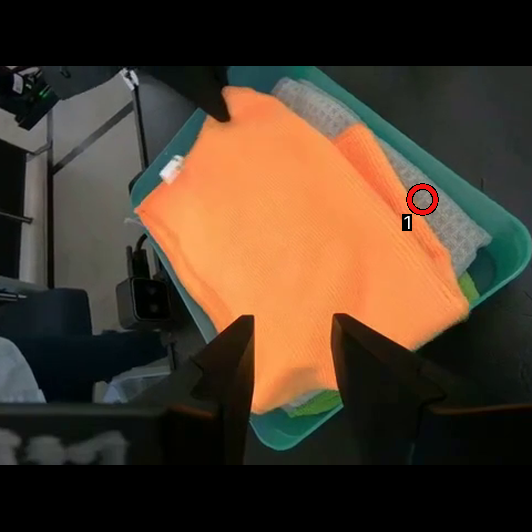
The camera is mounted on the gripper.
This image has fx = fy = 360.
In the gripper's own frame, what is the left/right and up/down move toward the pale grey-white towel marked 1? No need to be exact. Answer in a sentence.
Pointing the fingers straight at the pale grey-white towel marked 1 calls for a shift of 8 cm to the right and 2 cm up.
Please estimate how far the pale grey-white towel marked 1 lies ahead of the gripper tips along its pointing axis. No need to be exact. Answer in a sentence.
The approach depth from the fingertips to the pale grey-white towel marked 1 is about 11 cm.
